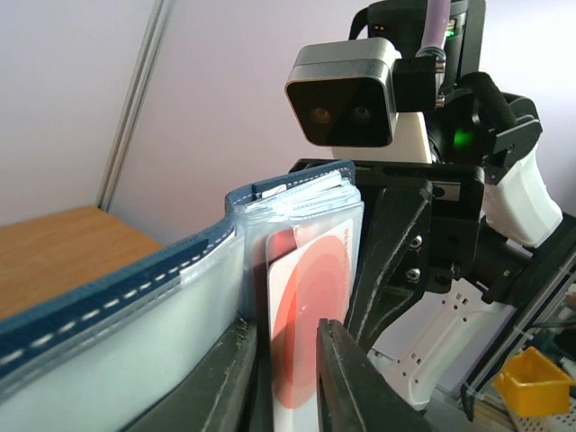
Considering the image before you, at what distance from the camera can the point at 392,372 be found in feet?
1.789

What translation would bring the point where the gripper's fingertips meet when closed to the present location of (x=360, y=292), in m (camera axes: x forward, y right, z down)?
(0.048, 0.030, -0.002)

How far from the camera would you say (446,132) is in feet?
0.811

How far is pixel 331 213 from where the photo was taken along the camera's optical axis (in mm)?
111

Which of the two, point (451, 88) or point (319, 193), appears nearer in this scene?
point (319, 193)

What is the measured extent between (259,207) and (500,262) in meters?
0.447

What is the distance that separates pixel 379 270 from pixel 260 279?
77mm

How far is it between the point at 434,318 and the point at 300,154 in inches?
17.28

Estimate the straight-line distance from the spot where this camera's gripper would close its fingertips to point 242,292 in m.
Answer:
0.021

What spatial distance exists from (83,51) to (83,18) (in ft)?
0.197

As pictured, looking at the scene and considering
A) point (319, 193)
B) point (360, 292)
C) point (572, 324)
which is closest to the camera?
point (319, 193)

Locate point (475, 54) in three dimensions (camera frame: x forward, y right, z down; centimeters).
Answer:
(22.5, 12.3, -10.2)

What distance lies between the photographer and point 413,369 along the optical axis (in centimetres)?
51.5

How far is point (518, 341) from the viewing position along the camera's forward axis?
0.739 metres

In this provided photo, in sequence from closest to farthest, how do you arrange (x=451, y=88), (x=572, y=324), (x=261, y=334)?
(x=261, y=334) → (x=451, y=88) → (x=572, y=324)

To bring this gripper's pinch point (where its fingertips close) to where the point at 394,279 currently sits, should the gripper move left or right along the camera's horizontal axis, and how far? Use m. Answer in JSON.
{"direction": "right", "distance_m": 0.055}

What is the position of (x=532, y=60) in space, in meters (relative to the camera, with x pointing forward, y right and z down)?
(0.650, 0.461, -0.284)

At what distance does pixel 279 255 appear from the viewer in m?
0.088

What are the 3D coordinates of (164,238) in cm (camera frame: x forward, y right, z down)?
(91.4, -31.4, 6.4)

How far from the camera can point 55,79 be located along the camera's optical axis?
64.8cm

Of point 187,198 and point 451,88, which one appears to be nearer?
point 451,88

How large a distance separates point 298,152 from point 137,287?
75.0cm

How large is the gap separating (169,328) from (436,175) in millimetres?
153

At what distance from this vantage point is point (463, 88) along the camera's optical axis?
22.8 centimetres

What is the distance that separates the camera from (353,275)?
142 mm

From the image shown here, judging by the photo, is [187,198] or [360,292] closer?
[360,292]

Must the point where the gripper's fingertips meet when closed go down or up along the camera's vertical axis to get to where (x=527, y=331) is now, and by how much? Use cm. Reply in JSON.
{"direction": "down", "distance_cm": 21.2}
